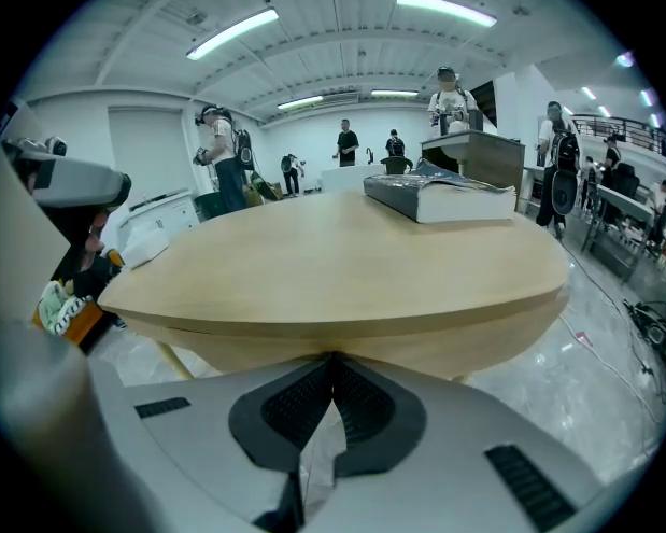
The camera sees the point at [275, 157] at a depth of 175.7 inches.
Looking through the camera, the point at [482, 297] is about 2.7 inches away.
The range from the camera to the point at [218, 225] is 14.8 inches.
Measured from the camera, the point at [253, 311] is 3.4 inches away.
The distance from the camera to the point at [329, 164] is 176.3 inches.
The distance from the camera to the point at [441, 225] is 6.0 inches.
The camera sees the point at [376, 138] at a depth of 156.3 inches.
